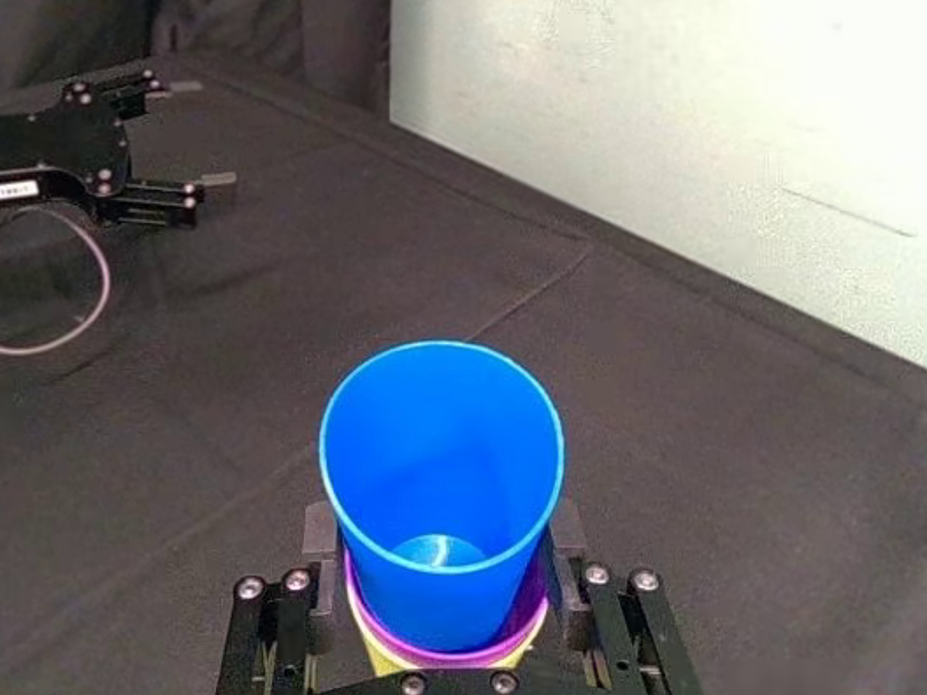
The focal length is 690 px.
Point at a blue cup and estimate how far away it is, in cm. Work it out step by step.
Location: (443, 443)
Opposite edges: (441, 343), (441, 650)
Apparent span = 650 - 343 = 307 px
Physical span ≈ 7.9 cm
Distance from the camera = focal length · physical span / apparent span = 690 · 7.9 / 307 = 17.8 cm
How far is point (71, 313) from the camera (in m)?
0.445
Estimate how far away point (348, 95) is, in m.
0.892
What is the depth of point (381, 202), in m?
0.562
